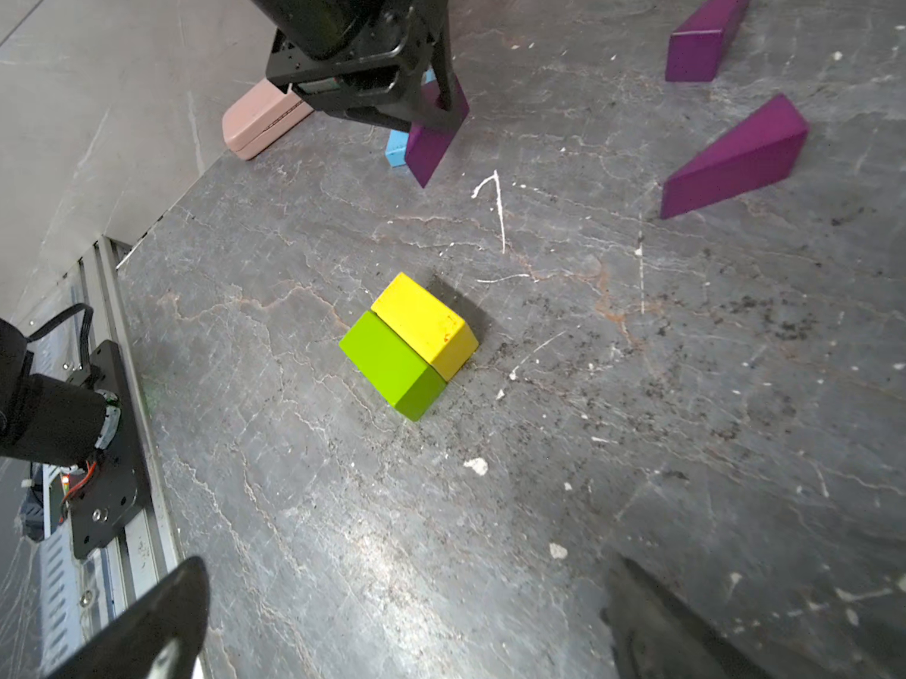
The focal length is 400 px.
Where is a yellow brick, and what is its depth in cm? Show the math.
Position in the image: (433, 329)
Edge pixels: (388, 286), (465, 361)
Size in the image = √((465 − 388)² + (361 − 286)²) = 107 px
Actual size ≈ 6.6 cm
Depth = focal length × actual size ÷ size in the image = 400 × 6.6 ÷ 107 = 24.7 cm
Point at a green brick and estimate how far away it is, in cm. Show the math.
Position in the image: (409, 384)
Edge pixels: (350, 329), (431, 404)
Size in the image = √((431 − 350)² + (404 − 329)²) = 110 px
Actual size ≈ 6.6 cm
Depth = focal length × actual size ÷ size in the image = 400 × 6.6 ÷ 110 = 24.0 cm
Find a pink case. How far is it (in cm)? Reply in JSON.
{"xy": [266, 112], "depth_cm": 42.7}
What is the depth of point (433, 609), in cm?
19.8
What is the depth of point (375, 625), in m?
0.205
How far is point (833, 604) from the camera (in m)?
0.144
